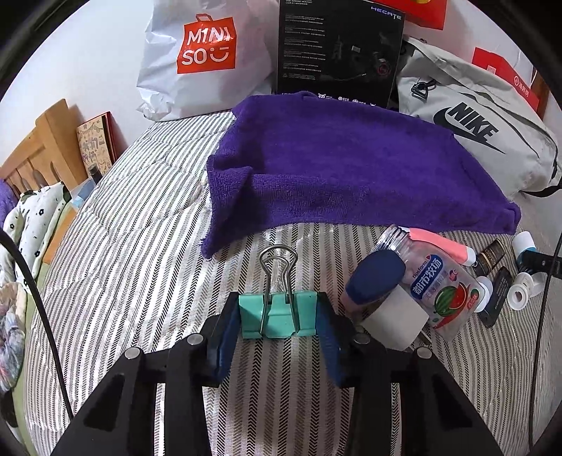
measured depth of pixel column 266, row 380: 4 inches
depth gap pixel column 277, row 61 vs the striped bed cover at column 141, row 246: 5 inches
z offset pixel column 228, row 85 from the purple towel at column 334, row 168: 2 inches
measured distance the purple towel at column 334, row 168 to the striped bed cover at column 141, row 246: 7 inches
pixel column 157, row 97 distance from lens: 10 inches
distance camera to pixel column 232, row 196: 5 inches
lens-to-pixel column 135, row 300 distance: 5 inches
